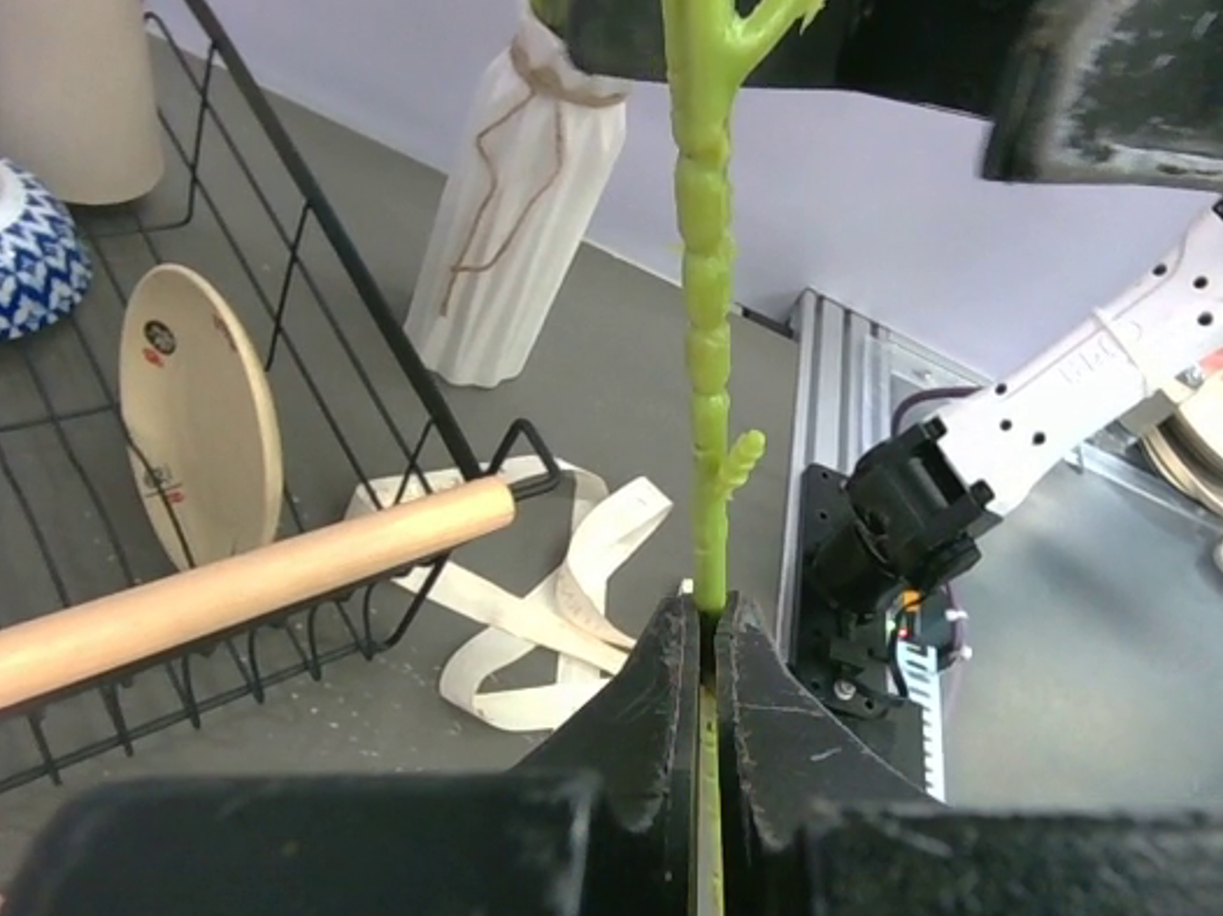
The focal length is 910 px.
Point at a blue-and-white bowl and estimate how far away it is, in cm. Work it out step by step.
Position in the image: (19, 263)
Endpoints: (20, 170), (20, 335)
Apparent size = 335 - 170 = 165 px
Real size ≈ 8.3 cm
Distance from the camera = focal length * real size / apparent size = 910 * 8.3 / 165 = 45.8 cm
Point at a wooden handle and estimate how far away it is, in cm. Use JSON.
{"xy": [8, 666], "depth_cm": 22.2}
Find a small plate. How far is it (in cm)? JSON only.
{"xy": [194, 387], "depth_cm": 42.8}
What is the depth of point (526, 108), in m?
0.447
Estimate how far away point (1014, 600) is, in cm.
72.2
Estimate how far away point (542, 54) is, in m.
0.427
